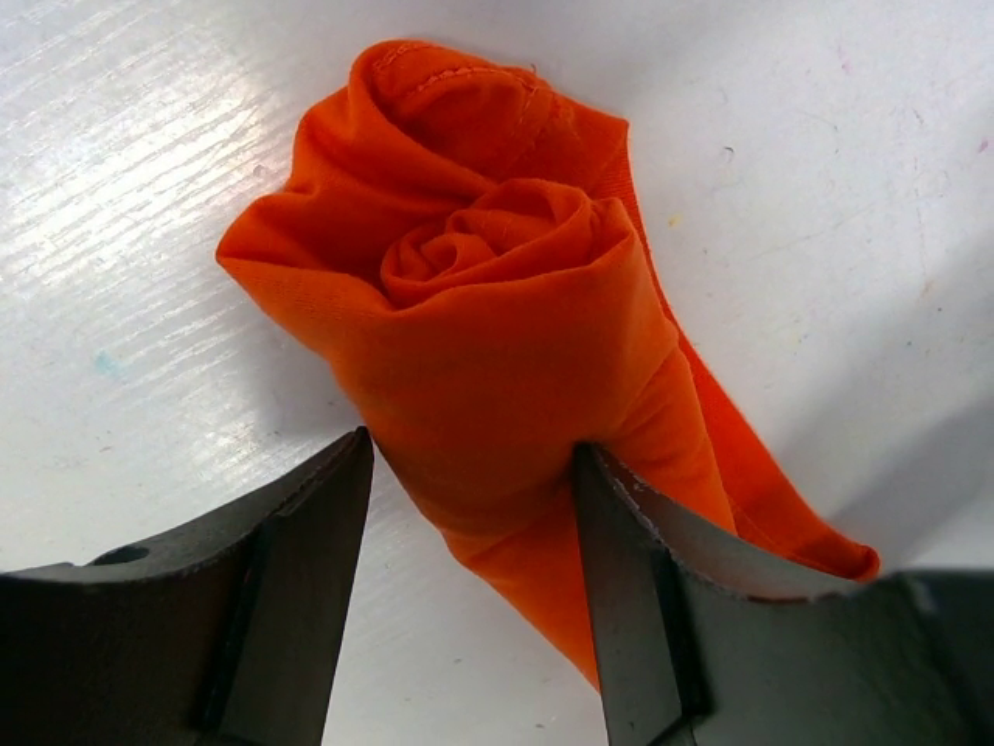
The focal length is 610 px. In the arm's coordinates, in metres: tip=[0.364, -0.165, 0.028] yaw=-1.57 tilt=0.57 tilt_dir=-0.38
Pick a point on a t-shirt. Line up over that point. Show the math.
T-shirt: at (497, 296)
Going straight down, the gripper lands at: (470, 449)
Gap right in the picture ≈ 0.002 m
Gap up in the picture ≈ 0.042 m
Picture right, in the arm's axes = (cos(yaw), sin(yaw)) = (cos(-1.57), sin(-1.57)) = (0.001, -1.000)
Picture up, in the arm's axes = (-sin(yaw), cos(yaw)) = (1.000, 0.001)
Move = gap right * picture right + gap up * picture up = 0.002 * (0.001, -1.000) + 0.042 * (1.000, 0.001) = (0.042, -0.002) m
New position = tip + move = (0.364, -0.165) + (0.042, -0.002) = (0.406, -0.167) m
Distance to move = sqrt(0.042^2 + (-0.002)^2) = 0.042 m
Lined up before moving (within 0.02 m)? 0.042 >= 0.02, so no
